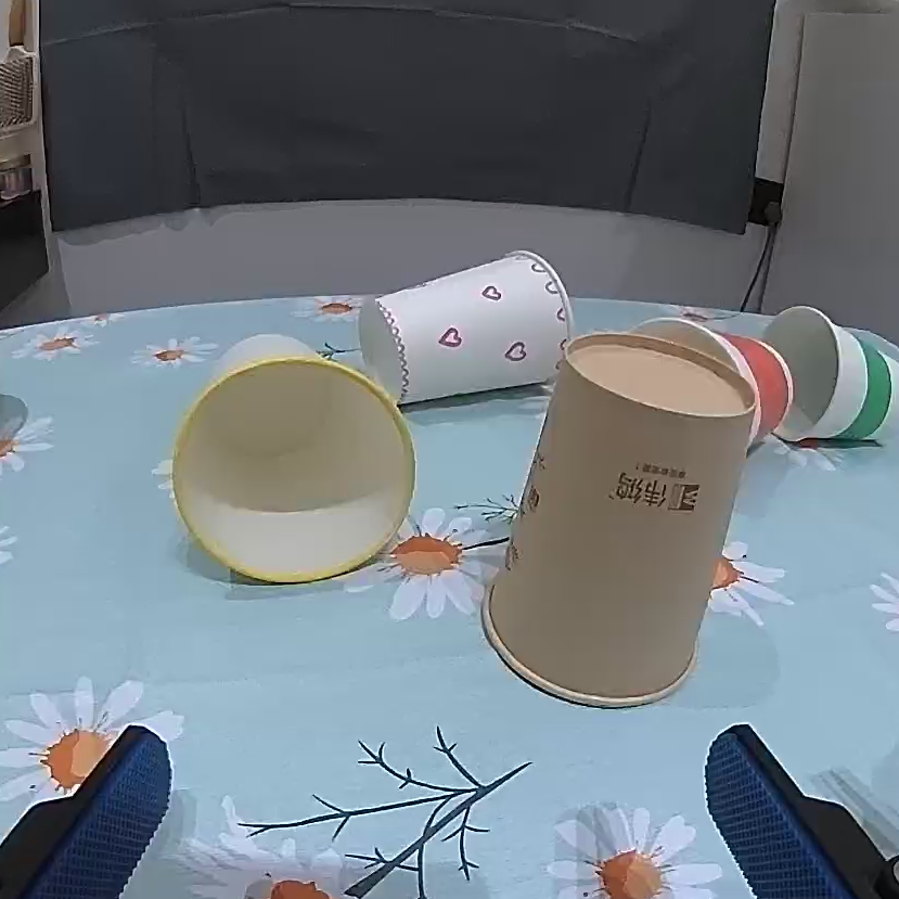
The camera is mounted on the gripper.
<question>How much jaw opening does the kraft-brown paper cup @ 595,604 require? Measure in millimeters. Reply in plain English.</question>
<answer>The true width of the kraft-brown paper cup @ 595,604 is 54 millimeters.</answer>
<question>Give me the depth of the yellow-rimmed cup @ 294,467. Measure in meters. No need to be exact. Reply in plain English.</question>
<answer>The yellow-rimmed cup @ 294,467 is at a depth of 0.23 meters.</answer>
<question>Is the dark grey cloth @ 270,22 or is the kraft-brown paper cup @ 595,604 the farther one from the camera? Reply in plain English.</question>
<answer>For the dark grey cloth @ 270,22 versus the kraft-brown paper cup @ 595,604, the deeper object is the dark grey cloth.</answer>
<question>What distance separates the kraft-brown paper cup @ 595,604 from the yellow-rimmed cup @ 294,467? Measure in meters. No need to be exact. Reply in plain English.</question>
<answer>Measured in 3D, the distance from the kraft-brown paper cup @ 595,604 to the yellow-rimmed cup @ 294,467 is 0.12 meters.</answer>
